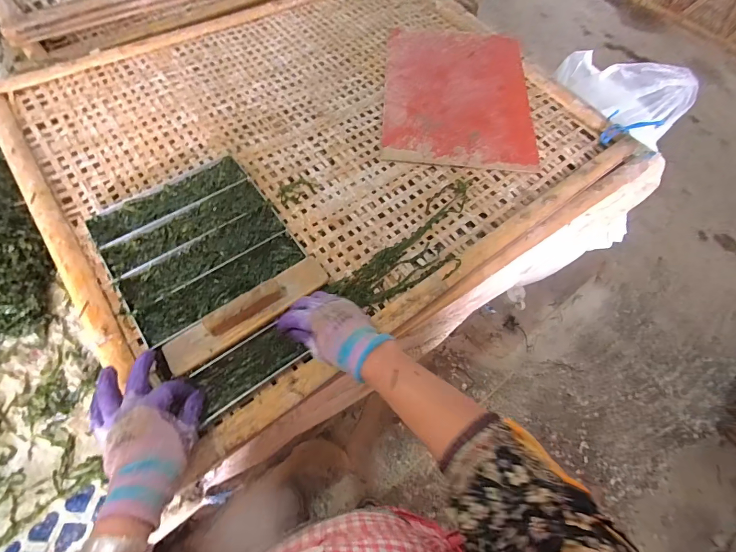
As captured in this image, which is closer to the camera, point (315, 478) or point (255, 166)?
point (255, 166)

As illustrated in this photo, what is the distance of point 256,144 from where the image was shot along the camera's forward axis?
0.675m

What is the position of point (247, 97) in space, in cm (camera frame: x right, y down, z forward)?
(-23.9, -35.7, 73.6)

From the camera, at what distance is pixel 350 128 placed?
72.4 centimetres

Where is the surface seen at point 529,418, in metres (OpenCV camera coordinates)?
(0.585, 0.517, 1.340)

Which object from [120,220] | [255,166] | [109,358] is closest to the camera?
[109,358]

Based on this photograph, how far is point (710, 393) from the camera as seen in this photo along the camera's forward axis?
5.171 ft

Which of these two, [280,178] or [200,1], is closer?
[280,178]

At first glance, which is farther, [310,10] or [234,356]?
[310,10]

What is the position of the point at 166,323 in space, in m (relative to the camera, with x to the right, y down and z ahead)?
(-0.274, 0.064, 0.503)

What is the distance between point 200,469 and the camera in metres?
0.426

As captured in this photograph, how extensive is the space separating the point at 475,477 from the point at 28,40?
1.166 m

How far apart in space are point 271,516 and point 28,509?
0.817 metres

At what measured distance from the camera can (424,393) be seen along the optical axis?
38.8 cm

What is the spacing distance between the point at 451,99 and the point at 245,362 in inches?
25.51

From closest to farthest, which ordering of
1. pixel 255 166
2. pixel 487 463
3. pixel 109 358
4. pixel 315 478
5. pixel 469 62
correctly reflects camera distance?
pixel 487 463 → pixel 109 358 → pixel 255 166 → pixel 469 62 → pixel 315 478

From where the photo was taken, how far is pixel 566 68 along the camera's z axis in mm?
1085

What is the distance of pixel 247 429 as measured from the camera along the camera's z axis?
455mm

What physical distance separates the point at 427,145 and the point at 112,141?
0.573 m

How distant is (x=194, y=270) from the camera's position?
1.769ft

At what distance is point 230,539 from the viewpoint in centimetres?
111.2

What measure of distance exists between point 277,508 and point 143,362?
0.958m

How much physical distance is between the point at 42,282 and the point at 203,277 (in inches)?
12.32
